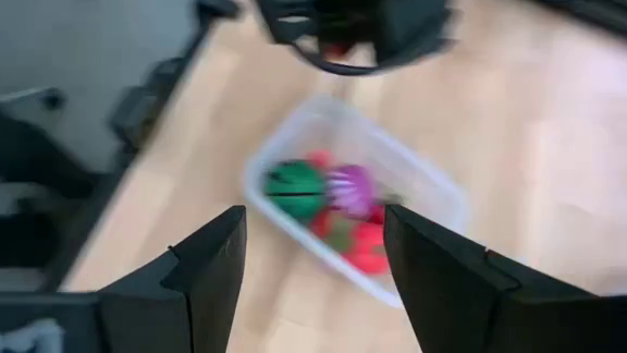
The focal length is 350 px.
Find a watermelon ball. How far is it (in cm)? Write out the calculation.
Pixel: (294, 184)
Edge pixels: (276, 167), (320, 211)
Span in pixels = √((320 - 276)² + (211 - 167)²) = 62 px
Physical span ≈ 5.5 cm
Distance from the camera = focal length × physical span / span in pixels = 350 × 5.5 / 62 = 31.0 cm
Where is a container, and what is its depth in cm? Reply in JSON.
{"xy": [326, 124], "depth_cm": 34.1}
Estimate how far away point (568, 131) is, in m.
0.447
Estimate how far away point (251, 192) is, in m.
0.272
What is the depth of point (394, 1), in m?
0.235
